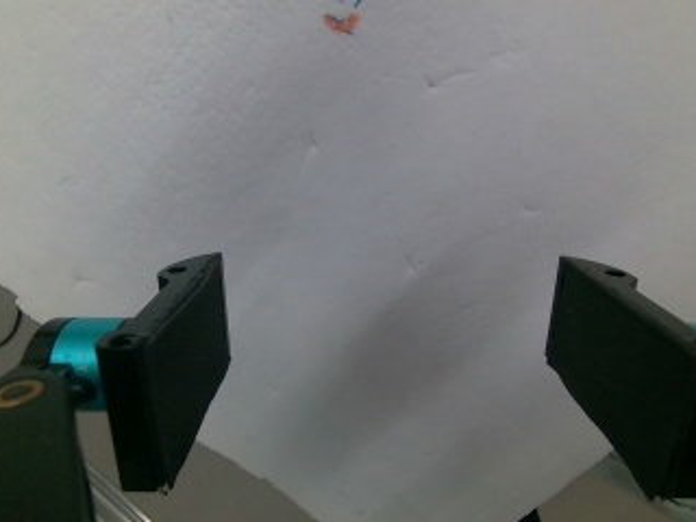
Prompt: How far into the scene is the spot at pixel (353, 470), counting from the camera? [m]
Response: 0.155 meters.

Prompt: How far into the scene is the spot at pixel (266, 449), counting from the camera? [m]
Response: 0.157 meters.

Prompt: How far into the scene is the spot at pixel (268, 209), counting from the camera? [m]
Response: 0.140 meters.

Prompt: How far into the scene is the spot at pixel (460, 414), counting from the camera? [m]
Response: 0.147 meters.

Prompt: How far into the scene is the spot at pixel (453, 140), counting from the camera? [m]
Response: 0.130 meters.

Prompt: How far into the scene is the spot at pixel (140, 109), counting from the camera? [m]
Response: 0.139 meters.

